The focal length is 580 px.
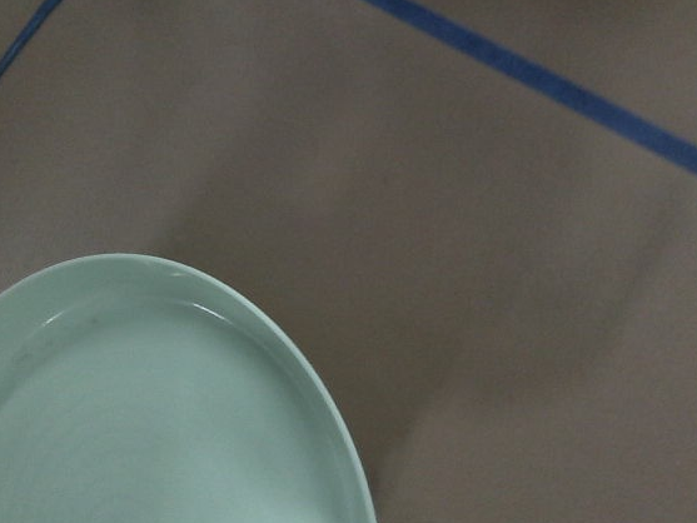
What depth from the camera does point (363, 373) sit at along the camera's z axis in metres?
0.232

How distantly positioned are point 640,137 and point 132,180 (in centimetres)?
21.9

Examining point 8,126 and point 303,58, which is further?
point 8,126

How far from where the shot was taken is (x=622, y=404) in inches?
8.23

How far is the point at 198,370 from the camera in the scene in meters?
0.207

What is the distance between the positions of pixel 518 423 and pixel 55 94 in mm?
267

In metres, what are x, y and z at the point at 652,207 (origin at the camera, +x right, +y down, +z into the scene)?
(0.113, -0.020, 0.219)

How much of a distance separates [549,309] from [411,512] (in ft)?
0.304

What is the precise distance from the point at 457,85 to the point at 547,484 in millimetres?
159

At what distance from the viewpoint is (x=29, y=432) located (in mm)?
217

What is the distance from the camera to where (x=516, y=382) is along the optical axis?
21.9 cm

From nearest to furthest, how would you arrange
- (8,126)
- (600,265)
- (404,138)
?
(600,265) → (404,138) → (8,126)

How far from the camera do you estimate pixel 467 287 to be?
231mm

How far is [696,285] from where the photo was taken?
211 mm

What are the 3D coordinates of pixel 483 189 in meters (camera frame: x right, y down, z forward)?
(0.054, -0.029, 0.235)

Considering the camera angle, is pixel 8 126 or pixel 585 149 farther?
pixel 8 126

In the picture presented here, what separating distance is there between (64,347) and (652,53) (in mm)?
253

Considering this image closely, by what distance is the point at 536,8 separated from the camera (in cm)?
24.0

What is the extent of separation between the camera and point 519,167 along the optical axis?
23.2cm

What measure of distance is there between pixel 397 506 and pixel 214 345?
9.2 centimetres

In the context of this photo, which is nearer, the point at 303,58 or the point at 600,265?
the point at 600,265

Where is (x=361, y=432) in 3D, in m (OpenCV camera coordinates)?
(0.005, 0.067, 0.227)

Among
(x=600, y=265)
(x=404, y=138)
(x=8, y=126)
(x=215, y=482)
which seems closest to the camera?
(x=215, y=482)
